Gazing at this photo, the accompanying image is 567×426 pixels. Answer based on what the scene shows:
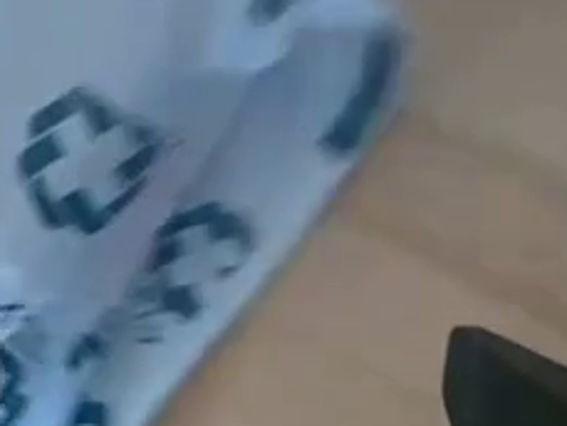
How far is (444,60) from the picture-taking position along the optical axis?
5.88 inches

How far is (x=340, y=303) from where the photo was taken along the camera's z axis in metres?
0.15

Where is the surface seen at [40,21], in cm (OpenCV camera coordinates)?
(-4.1, -3.2, 13.1)

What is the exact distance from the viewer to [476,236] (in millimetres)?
143

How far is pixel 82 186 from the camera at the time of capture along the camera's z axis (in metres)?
0.13

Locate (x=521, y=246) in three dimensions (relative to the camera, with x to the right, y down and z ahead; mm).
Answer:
(39, 6, 140)

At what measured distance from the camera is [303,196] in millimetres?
154

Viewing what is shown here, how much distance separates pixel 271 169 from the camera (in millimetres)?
155

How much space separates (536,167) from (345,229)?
33 mm

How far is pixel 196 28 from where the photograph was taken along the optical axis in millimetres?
127

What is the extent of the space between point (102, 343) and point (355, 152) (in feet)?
0.20

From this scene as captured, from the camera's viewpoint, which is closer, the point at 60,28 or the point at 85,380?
the point at 60,28

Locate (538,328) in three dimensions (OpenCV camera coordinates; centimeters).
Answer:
(4.1, 1.9, 13.8)

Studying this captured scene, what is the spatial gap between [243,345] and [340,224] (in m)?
0.03

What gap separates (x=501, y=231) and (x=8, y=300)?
0.09 m

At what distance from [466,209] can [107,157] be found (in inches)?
2.45

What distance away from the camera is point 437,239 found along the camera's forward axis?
5.70 inches

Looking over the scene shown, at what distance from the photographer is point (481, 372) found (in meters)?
0.10

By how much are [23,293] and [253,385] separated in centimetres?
4.6
